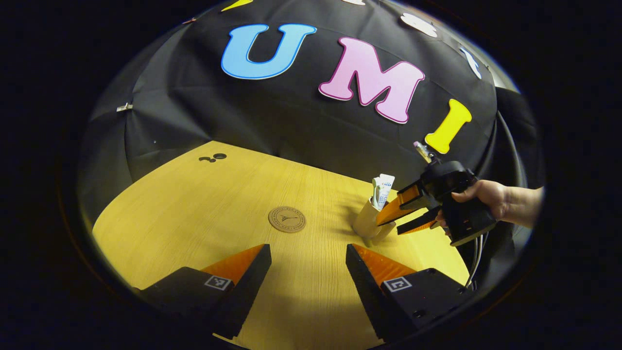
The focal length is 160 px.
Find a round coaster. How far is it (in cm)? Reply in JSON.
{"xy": [287, 219], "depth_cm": 34.8}
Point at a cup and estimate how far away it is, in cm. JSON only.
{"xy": [364, 221], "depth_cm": 35.1}
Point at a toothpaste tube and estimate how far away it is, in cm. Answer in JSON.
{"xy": [383, 189], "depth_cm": 35.9}
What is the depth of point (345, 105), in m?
0.480
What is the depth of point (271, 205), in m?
0.379
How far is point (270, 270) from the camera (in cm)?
21.9
